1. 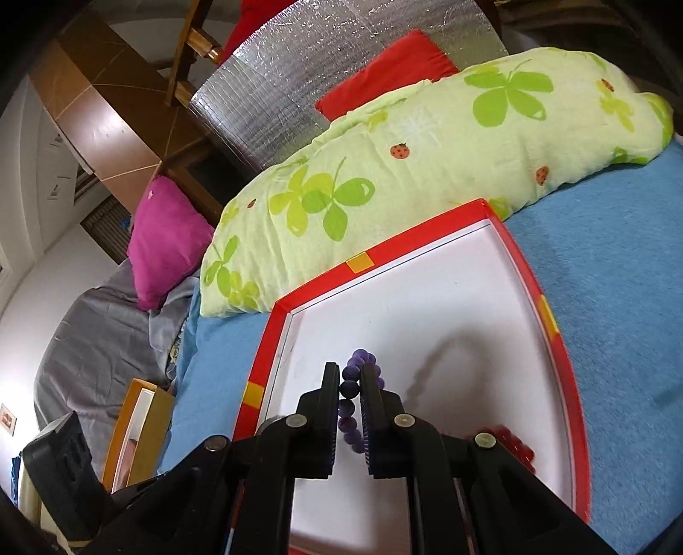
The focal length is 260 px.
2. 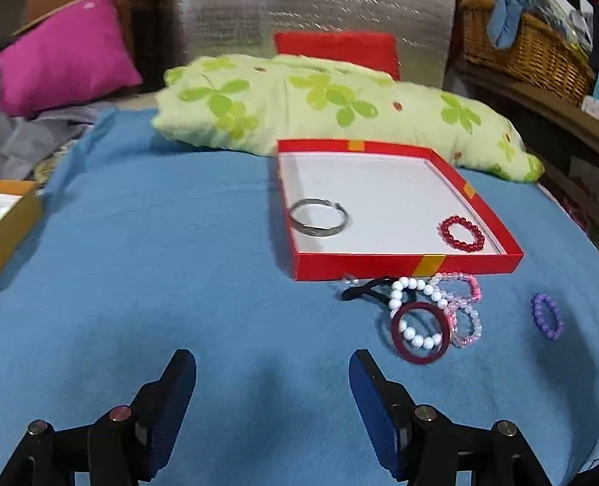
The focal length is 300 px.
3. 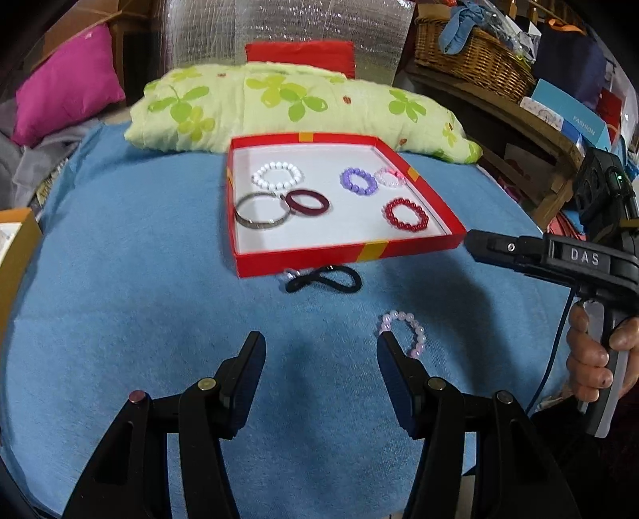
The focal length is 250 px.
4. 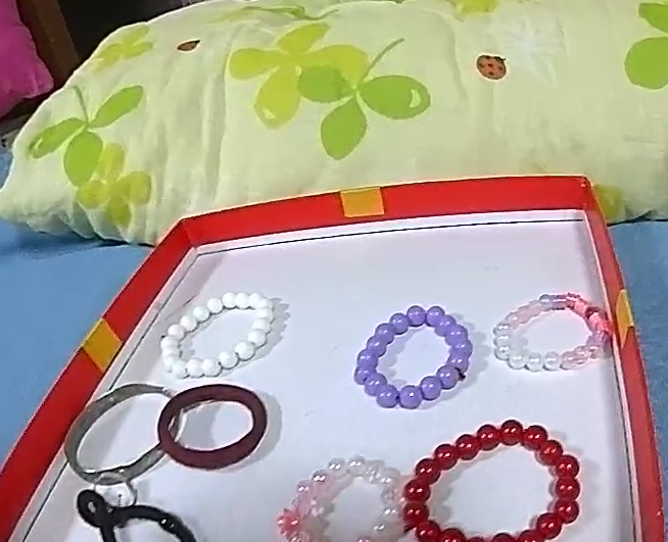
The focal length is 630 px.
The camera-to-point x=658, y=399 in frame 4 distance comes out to 239 mm.
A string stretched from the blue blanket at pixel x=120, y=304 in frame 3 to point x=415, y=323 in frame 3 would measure 270 mm.
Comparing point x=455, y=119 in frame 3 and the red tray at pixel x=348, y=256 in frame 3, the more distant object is point x=455, y=119 in frame 3.
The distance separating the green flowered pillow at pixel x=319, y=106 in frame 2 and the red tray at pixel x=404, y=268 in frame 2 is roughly 324 mm.
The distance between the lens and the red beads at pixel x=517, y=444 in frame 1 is 99 mm.
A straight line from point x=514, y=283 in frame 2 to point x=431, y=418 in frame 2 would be 294 mm long.
